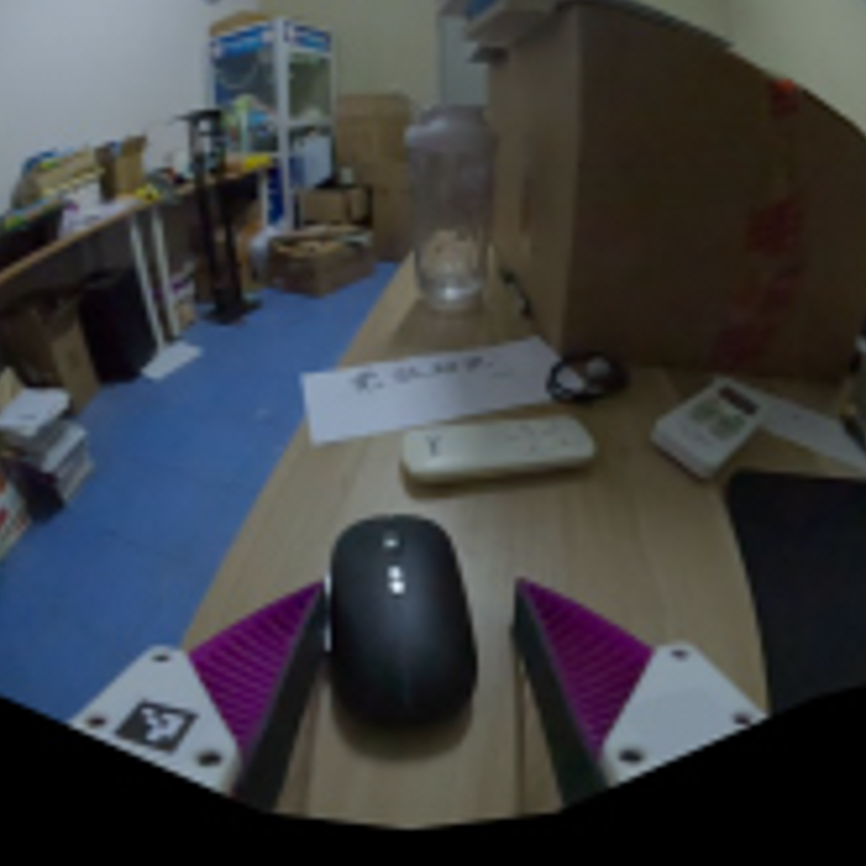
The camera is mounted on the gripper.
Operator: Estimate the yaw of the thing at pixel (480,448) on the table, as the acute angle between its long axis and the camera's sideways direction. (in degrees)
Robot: 9 degrees.
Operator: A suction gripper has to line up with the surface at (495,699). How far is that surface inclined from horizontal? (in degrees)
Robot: 0 degrees.
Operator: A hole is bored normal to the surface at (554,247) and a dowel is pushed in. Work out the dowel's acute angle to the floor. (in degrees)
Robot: 1 degree.
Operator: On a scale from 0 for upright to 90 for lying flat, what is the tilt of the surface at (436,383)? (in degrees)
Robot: 89 degrees.
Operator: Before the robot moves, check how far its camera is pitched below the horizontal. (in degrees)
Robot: 38 degrees.
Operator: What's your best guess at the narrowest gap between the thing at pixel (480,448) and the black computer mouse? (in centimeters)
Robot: 6 cm.
